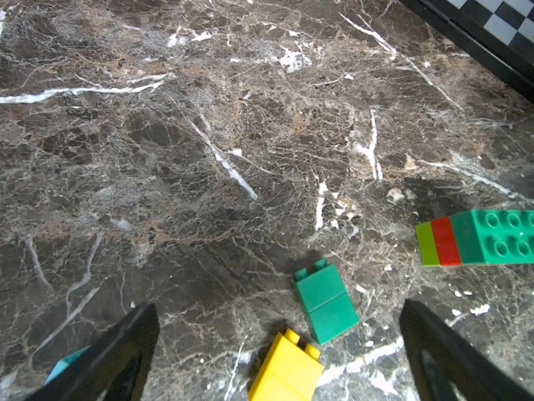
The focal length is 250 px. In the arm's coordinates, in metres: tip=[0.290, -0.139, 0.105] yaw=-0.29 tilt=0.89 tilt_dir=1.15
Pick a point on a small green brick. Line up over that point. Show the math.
Small green brick: at (497, 237)
Spot straight below the gripper: (254, 299)
Gap right in the image ≈ 0.147 m
Gap up in the image ≈ 0.035 m
Image right, in the arm's axes = (cos(yaw), sin(yaw)) = (cos(-0.29), sin(-0.29)) = (0.958, -0.286)
Image up, in the arm's axes = (-sin(yaw), cos(yaw)) = (0.286, 0.958)
Move = gap right × image right + gap up × image up = 0.147 × (0.958, -0.286) + 0.035 × (0.286, 0.958) = (0.151, -0.009) m
Goal = tip + move = (0.290, -0.139) + (0.151, -0.009) = (0.441, -0.148) m
Length of the move = √(0.151² + (-0.009)²) = 0.151 m
Lined up already (within 0.02 m)? 0.151 ≥ 0.02, so no
